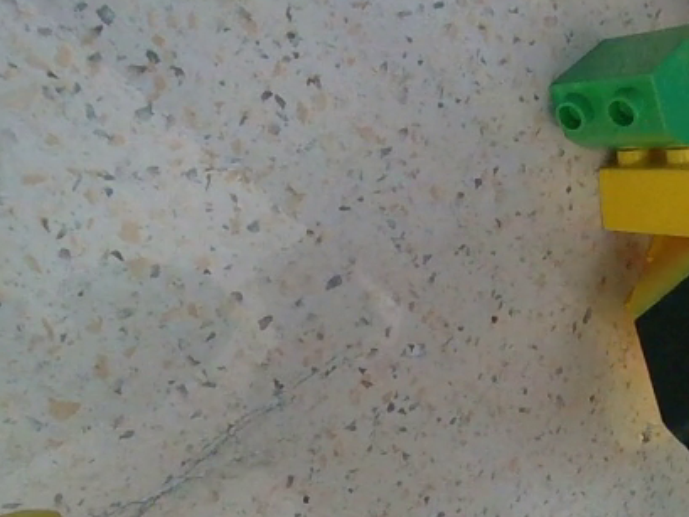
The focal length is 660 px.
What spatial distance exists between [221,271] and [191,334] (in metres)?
0.014

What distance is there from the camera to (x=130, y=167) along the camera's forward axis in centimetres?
12.5

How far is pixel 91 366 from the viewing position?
0.125 m

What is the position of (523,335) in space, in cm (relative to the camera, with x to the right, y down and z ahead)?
(5.2, 2.3, 18.8)

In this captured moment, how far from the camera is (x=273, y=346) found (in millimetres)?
145

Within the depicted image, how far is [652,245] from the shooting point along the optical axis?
0.213 m

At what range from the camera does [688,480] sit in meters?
0.251

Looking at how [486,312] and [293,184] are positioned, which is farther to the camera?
[486,312]

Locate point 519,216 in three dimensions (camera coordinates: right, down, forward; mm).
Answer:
(49, -12, 181)

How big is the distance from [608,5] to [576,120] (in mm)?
39

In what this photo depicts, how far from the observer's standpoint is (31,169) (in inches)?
4.58

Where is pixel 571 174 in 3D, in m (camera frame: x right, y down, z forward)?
(0.067, -0.025, 0.191)

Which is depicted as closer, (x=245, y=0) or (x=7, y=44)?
(x=7, y=44)

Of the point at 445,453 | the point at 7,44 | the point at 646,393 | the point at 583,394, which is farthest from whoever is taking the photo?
the point at 646,393

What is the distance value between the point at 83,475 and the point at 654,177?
16.1 centimetres

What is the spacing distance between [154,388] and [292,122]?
6.2 cm

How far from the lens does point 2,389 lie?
0.117 metres

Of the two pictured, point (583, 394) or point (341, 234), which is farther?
point (583, 394)

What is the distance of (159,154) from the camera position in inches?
5.03

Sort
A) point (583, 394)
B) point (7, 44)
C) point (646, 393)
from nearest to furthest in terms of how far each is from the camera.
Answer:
point (7, 44)
point (583, 394)
point (646, 393)

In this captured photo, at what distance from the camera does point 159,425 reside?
0.435 feet

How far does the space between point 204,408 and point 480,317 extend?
79 mm

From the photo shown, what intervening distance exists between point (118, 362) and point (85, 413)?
0.037 feet
